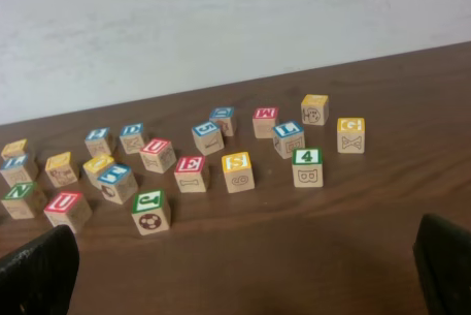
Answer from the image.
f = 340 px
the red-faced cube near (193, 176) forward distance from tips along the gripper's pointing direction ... 0.24 m
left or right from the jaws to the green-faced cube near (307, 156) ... right
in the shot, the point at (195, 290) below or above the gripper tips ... below
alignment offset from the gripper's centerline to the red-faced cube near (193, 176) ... 0.05 m to the left, 0.13 m down
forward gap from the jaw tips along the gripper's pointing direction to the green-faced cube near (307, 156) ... 0.23 m
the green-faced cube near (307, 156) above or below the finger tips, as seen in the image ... above
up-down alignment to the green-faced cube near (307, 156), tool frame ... 0.10 m down
